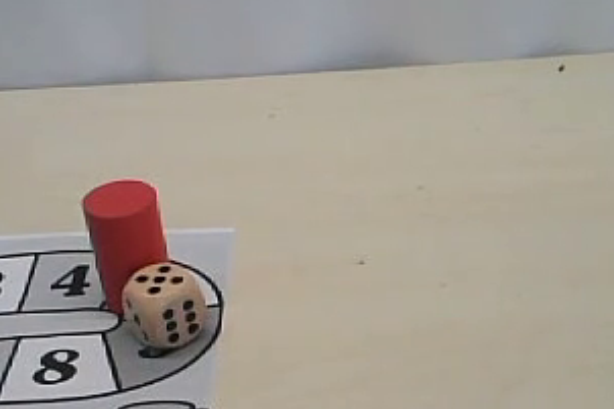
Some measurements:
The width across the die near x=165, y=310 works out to 37 millimeters.
